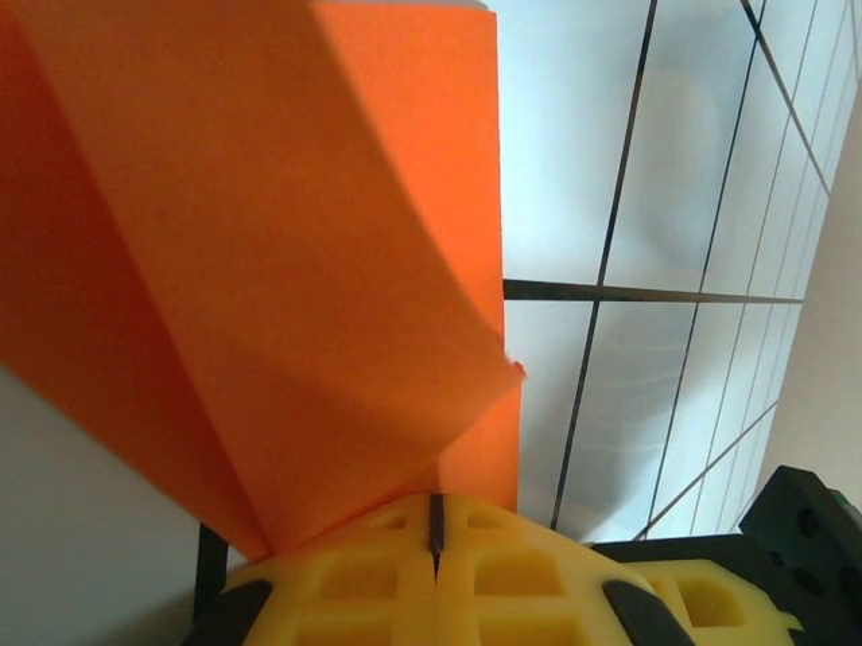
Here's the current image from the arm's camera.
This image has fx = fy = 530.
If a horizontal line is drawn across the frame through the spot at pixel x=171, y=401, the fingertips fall below it.
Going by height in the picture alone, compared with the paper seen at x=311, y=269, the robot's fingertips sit lower.
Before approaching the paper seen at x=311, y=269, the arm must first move 1.5 cm left and 5.0 cm up.
